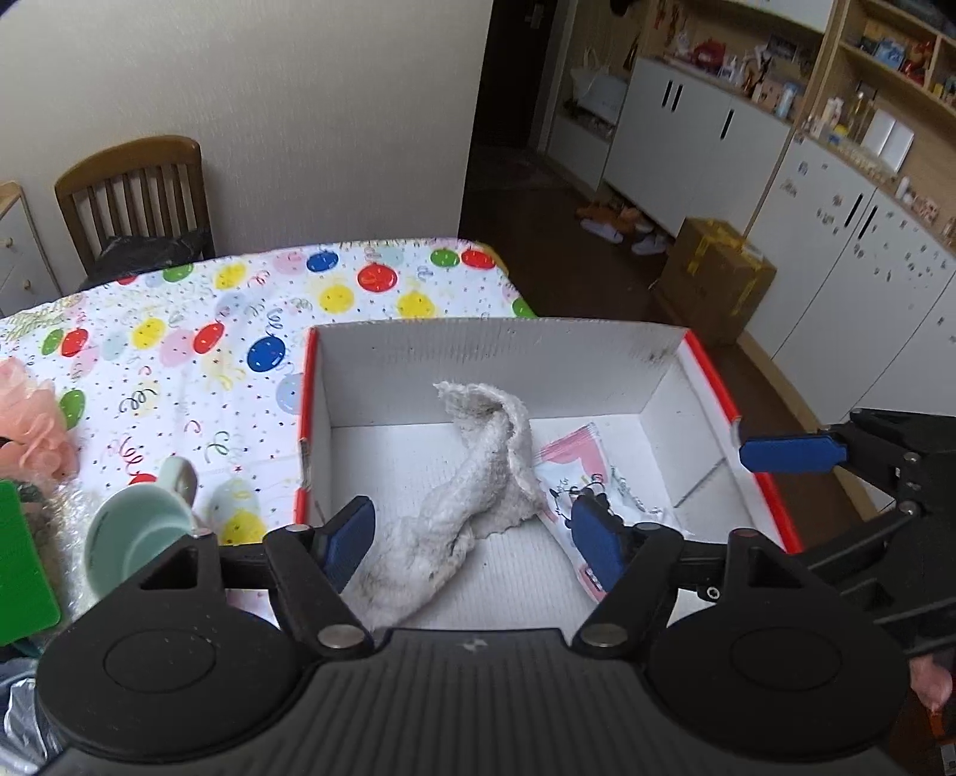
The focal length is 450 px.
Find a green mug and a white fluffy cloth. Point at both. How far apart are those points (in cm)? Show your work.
Green mug: pixel (147, 516), depth ≈ 22.6 cm
White fluffy cloth: pixel (493, 491), depth ≈ 28.9 cm
Difference in the image plane ≈ 22.4 cm
Depth difference = 28.9 - 22.6 = 6.3 cm
Distance = √(difference in the image plane² + depth difference²) = √(22.4² + 6.3²) = 23.3 cm
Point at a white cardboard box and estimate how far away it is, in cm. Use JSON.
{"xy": [376, 432], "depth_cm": 35.1}
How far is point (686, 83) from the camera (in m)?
1.531
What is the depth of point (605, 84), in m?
2.143
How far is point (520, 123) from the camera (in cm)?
265.4
